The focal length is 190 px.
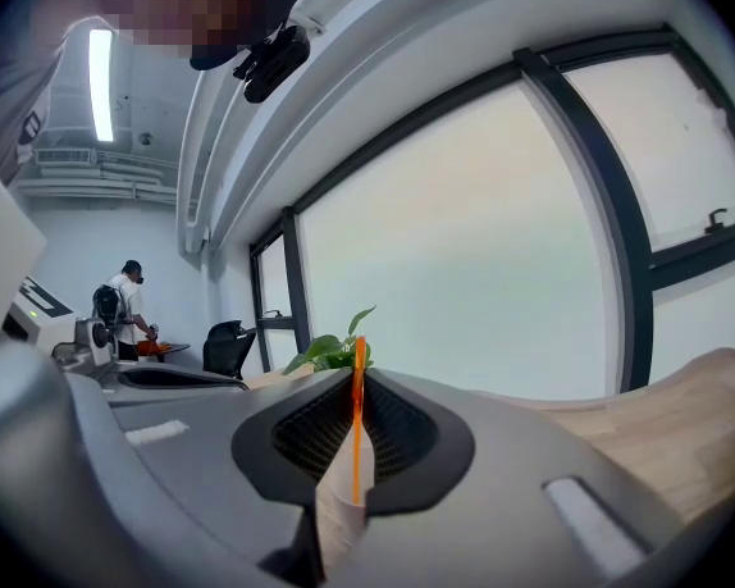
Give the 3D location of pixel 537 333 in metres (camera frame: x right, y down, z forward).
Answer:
(0.555, 0.140, 0.515)

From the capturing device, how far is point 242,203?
1.324 m

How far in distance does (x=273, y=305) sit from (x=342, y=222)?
1062 mm

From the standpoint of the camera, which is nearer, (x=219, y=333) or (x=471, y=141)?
(x=471, y=141)

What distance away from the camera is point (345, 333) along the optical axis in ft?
3.605

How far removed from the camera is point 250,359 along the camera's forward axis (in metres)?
1.813

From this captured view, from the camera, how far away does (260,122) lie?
0.729 metres

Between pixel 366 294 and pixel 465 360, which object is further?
pixel 366 294

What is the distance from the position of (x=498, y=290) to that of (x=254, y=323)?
2.020 metres

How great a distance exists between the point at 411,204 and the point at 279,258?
1170mm

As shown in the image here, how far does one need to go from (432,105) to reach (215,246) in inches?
104.26

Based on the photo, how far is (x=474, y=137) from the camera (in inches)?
21.50

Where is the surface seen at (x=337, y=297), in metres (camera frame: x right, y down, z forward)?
(-0.174, 0.023, 1.112)

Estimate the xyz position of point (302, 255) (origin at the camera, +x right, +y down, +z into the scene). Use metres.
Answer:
(-0.455, -0.267, 1.300)

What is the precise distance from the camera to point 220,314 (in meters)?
2.032

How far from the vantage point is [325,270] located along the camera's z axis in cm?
115.7

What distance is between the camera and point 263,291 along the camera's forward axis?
5.836 ft

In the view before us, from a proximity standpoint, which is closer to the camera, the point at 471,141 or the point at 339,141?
the point at 471,141

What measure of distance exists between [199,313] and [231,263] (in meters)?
1.050

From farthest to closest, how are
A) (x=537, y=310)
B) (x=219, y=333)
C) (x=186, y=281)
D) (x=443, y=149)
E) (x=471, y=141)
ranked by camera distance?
(x=186, y=281)
(x=219, y=333)
(x=443, y=149)
(x=471, y=141)
(x=537, y=310)

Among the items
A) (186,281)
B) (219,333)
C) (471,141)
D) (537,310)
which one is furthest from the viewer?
(186,281)

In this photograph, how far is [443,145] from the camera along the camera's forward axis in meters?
0.627

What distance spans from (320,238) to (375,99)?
813mm
